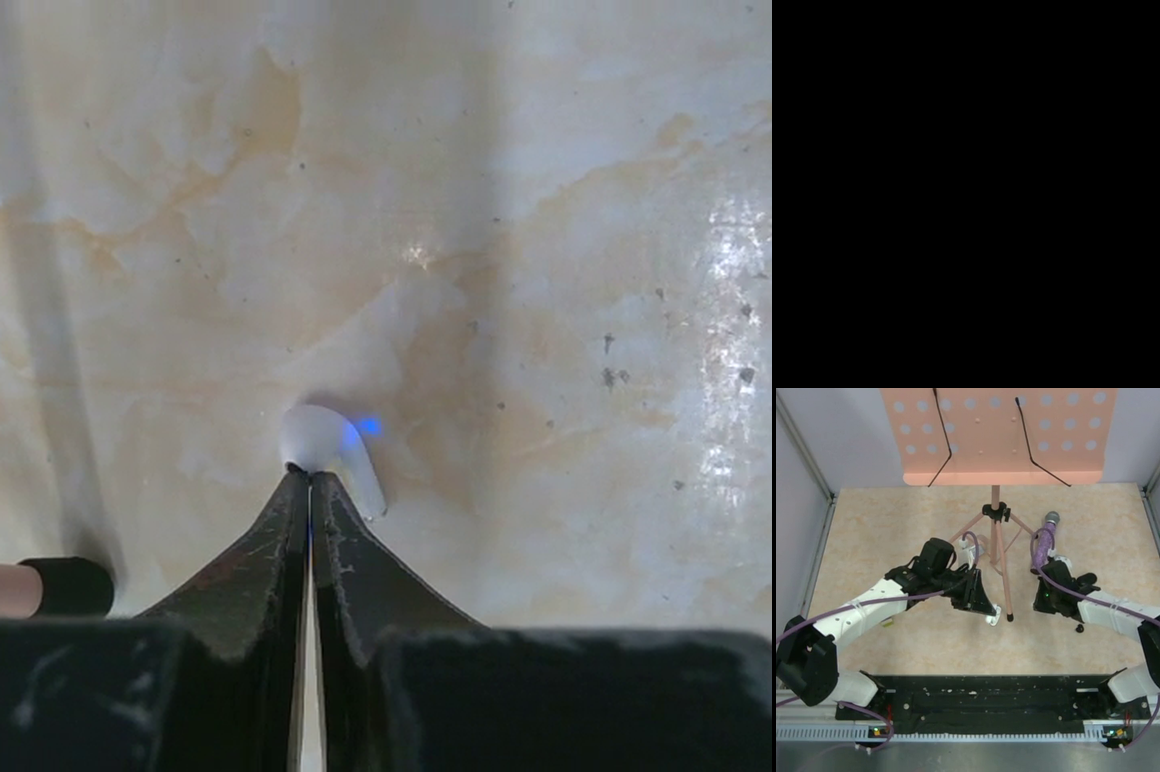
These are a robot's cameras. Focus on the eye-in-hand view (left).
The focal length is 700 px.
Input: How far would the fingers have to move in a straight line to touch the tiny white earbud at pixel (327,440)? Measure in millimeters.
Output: ~15 mm.
